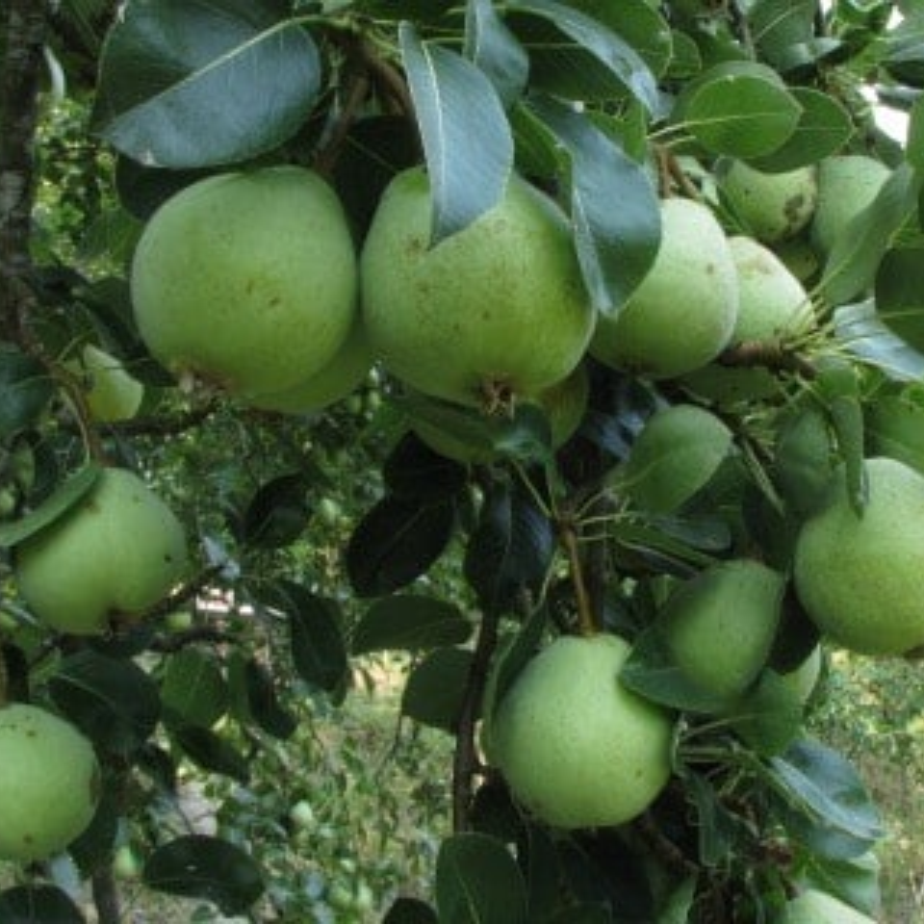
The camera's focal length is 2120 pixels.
Tell me how far into the scene the unripe pear seen at x=474, y=295 sits, measured from the camera. Answer in cm.
It's 58.8 centimetres away.
Does a 13 centimetres opening suffice to grasp the unripe pear seen at x=474, y=295 across its width? Return a boolean.
True
Determine the distance from the dark green leaf seen at x=457, y=134 to the unripe pear seen at x=474, y=295. Answer in cm.
Approximately 5.7 centimetres.
